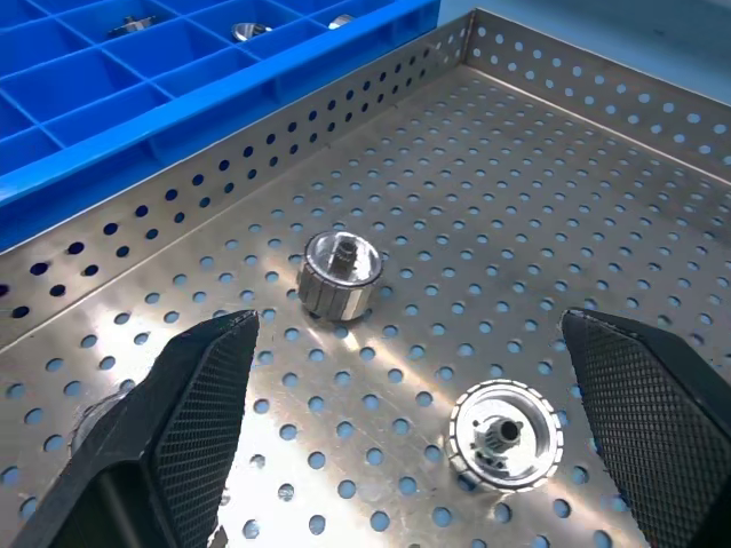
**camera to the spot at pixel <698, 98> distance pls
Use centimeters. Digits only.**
29.7

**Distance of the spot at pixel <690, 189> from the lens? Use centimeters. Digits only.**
30.6

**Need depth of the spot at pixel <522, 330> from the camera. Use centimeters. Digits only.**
22.7

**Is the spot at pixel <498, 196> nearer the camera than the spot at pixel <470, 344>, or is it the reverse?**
spot at pixel <470, 344>

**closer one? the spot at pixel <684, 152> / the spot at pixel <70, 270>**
spot at pixel <70, 270>

